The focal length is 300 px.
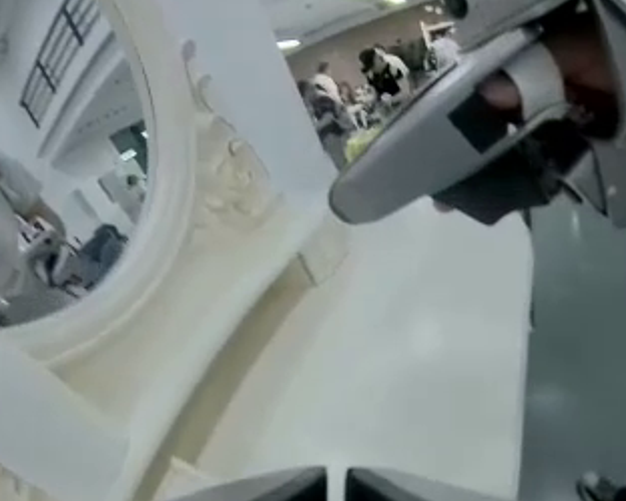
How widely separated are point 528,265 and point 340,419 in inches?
11.65

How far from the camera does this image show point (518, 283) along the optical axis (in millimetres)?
313

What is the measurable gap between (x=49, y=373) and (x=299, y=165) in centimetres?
65.7

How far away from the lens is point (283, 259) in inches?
16.15

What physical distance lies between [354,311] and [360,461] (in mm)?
204

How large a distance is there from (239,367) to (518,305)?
0.36m

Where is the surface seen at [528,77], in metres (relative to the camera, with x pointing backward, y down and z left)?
(-0.096, -0.070, -0.079)

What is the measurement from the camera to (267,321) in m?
0.45

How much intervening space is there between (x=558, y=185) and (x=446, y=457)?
213 mm

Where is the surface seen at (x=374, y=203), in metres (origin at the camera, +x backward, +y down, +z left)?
(-0.132, -0.021, -0.026)

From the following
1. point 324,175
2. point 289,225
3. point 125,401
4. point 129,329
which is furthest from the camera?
point 324,175

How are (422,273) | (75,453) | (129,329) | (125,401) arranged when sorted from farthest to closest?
(422,273) → (129,329) → (125,401) → (75,453)

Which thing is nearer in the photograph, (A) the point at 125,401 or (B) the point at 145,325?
(A) the point at 125,401

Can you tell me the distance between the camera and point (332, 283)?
472mm

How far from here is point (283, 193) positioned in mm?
630

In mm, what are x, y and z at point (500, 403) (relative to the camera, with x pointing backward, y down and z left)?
(-211, 127, -164)

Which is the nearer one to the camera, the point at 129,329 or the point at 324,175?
the point at 129,329

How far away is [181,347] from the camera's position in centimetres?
32.4

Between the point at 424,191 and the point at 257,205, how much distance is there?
0.46 m

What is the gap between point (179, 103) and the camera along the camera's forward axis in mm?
430

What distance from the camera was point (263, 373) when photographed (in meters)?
0.36

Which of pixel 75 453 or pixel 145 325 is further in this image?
pixel 145 325

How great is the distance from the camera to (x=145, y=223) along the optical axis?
399 millimetres
